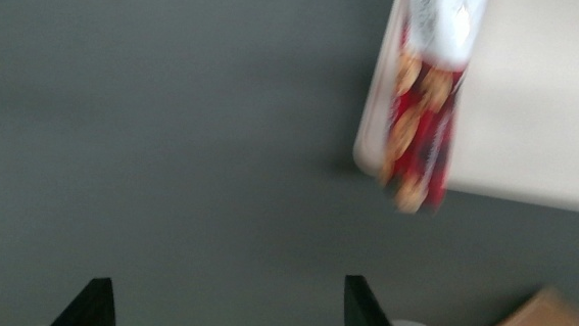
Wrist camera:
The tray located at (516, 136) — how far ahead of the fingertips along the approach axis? 29.0 centimeters in the pointing direction.
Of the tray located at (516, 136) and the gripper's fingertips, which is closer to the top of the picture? The tray located at (516, 136) is closer to the top edge than the gripper's fingertips.
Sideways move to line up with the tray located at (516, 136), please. Should be 31.1 centimeters right.
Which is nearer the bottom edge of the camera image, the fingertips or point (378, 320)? Point (378, 320) is closer to the bottom edge than the fingertips.
